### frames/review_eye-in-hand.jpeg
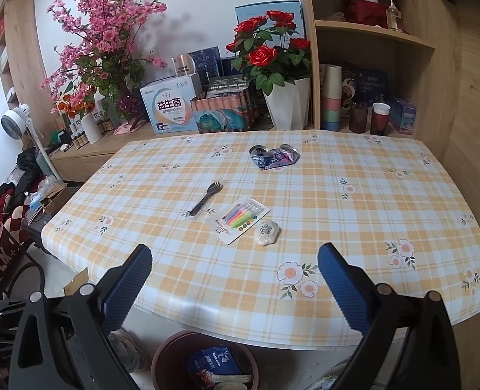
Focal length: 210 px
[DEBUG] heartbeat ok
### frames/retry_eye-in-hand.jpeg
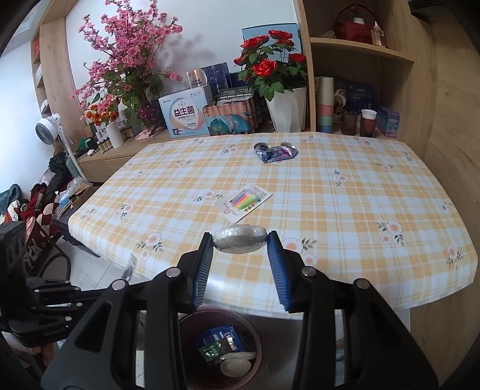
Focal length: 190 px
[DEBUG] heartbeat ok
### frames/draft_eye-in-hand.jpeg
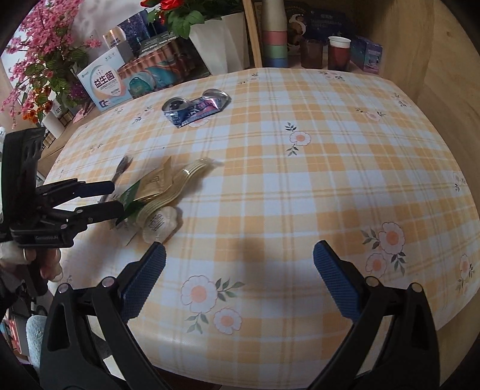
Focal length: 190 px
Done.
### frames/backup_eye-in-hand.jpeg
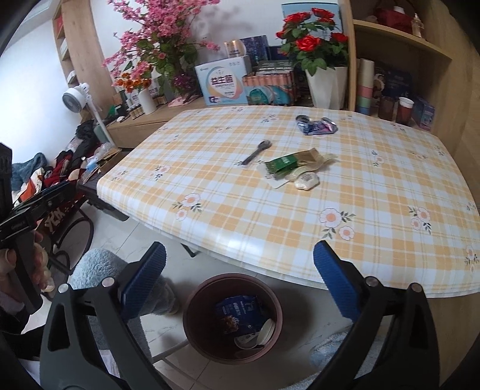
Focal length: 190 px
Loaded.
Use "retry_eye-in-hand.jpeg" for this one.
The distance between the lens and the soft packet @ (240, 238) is 116 millimeters.
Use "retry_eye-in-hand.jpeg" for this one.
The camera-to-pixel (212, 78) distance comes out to 775 millimeters.
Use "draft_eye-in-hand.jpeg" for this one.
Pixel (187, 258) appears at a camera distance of 181 millimeters.
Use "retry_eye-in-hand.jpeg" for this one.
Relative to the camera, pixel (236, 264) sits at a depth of 279 millimeters.
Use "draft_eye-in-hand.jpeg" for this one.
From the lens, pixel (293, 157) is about 228 millimeters away.
